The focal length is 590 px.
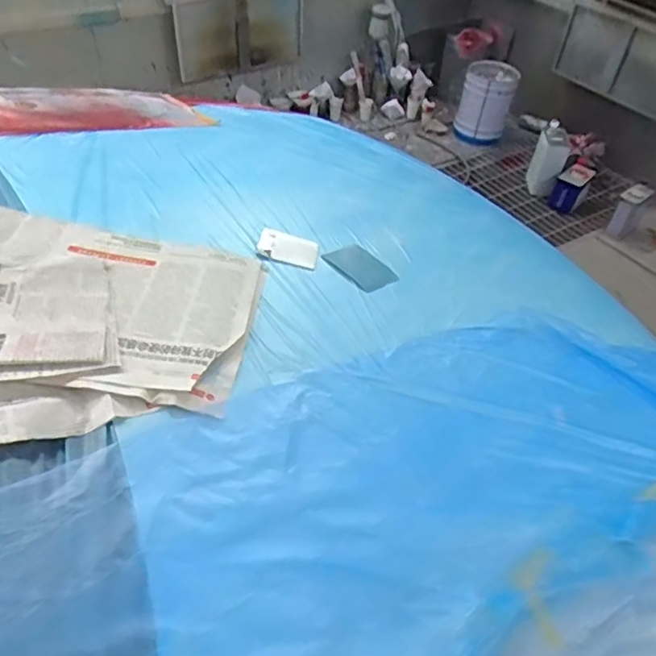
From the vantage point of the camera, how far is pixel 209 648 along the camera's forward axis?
17.22 inches

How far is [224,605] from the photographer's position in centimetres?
46.3

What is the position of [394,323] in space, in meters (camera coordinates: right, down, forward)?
(0.089, -0.006, 0.782)

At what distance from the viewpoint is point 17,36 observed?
213.0 centimetres

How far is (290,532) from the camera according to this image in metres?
0.528

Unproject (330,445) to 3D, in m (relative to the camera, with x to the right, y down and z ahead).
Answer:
(0.003, 0.123, 0.614)

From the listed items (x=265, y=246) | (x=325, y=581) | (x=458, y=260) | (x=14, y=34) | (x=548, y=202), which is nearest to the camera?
(x=325, y=581)

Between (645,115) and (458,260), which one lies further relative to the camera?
(645,115)

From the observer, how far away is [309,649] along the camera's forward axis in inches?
17.83

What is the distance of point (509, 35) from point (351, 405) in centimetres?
245.9

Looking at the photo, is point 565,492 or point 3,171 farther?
point 3,171

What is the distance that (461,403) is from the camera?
71.6 cm

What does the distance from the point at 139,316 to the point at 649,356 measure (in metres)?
0.770

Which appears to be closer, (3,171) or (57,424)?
(57,424)

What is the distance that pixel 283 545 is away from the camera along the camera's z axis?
517mm

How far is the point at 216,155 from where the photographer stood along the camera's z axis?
1.045m

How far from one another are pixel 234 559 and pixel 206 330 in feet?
0.906

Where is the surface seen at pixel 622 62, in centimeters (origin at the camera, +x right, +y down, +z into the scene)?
(115.9, -104.5, 231.0)

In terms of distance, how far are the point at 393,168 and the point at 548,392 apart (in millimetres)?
666

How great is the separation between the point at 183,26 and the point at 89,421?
87.99 inches

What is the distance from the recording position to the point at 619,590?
57.8cm

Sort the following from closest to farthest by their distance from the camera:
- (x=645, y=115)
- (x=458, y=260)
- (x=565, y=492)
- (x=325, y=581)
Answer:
(x=325, y=581) < (x=565, y=492) < (x=458, y=260) < (x=645, y=115)

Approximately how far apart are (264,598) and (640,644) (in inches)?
14.42
